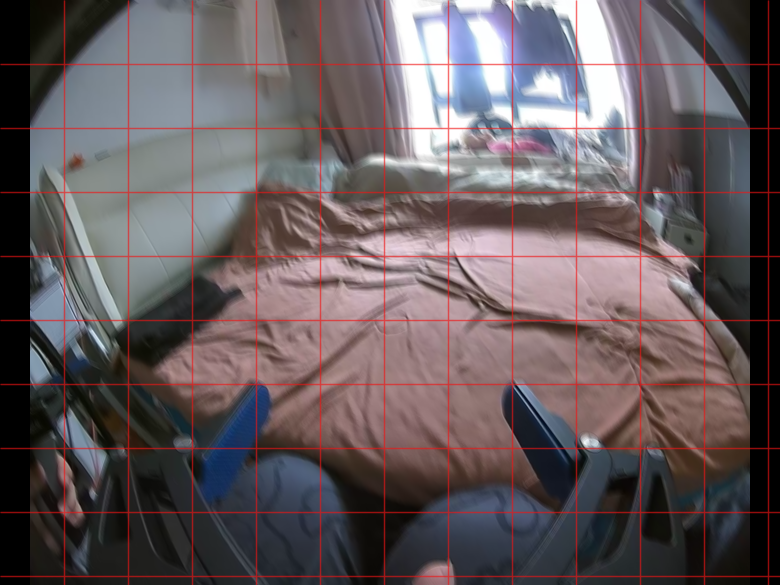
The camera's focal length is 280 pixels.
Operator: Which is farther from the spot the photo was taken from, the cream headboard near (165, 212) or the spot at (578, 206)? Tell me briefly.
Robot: the cream headboard near (165, 212)
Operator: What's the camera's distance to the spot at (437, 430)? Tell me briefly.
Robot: Estimated at 25.2 cm.
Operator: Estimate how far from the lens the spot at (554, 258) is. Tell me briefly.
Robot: Estimated at 49.5 cm.
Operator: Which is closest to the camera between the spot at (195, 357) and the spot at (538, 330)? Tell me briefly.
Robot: Should be the spot at (538, 330).
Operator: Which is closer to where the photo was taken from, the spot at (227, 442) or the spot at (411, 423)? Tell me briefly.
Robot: the spot at (227, 442)
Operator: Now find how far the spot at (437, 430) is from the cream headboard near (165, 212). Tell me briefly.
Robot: Roughly 109.7 cm in a straight line.
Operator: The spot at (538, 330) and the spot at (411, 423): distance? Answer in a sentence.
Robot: I get 21.0 cm.
